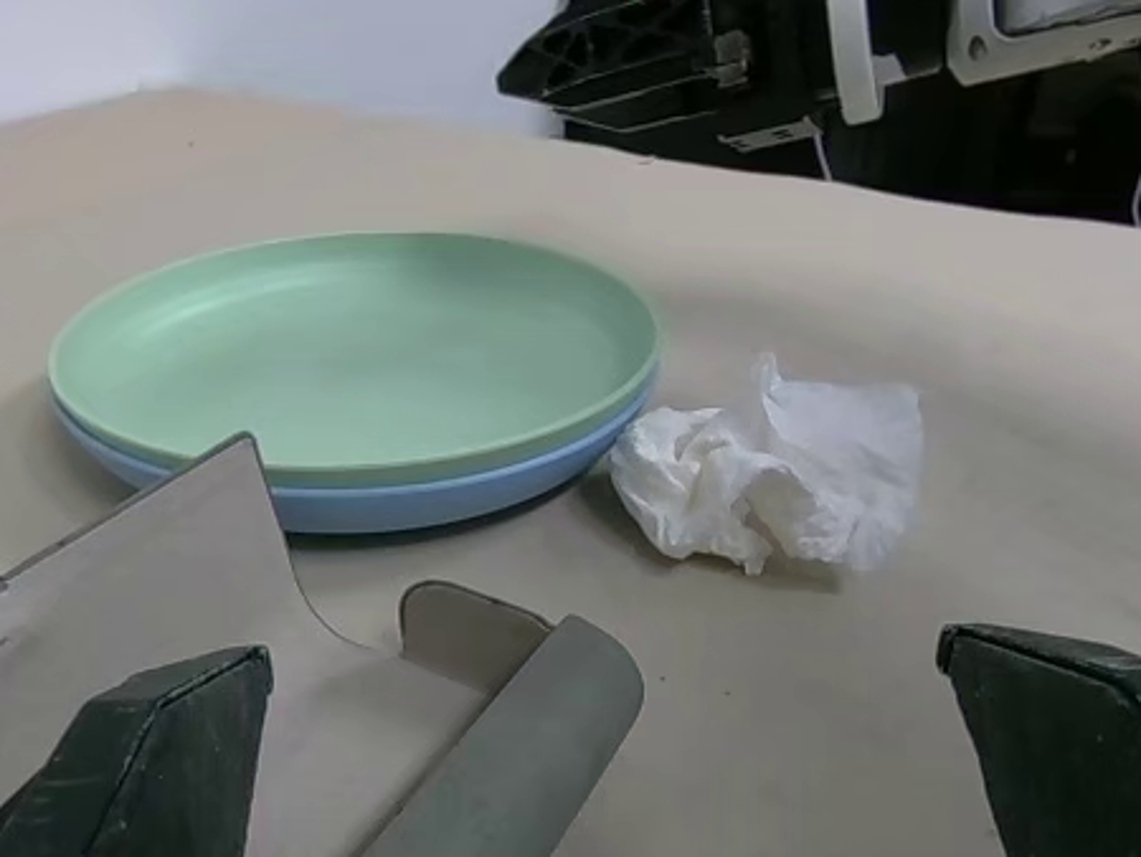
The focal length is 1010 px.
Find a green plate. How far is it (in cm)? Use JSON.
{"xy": [381, 358], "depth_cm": 34.7}
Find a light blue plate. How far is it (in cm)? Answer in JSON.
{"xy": [409, 505], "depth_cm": 25.5}
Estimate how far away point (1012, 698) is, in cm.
9.0
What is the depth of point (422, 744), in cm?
19.7
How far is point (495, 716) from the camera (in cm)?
17.5
